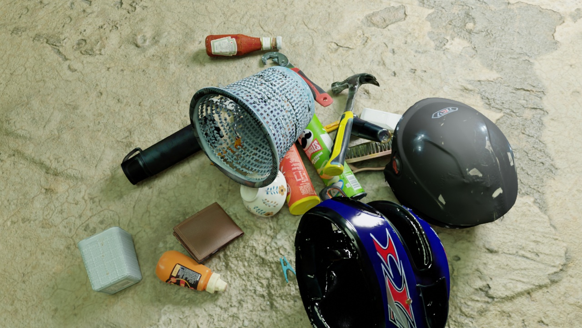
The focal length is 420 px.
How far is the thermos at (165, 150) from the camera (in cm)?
100.6
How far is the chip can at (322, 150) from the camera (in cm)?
95.1
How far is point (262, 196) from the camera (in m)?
0.883
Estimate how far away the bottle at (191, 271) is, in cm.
87.4
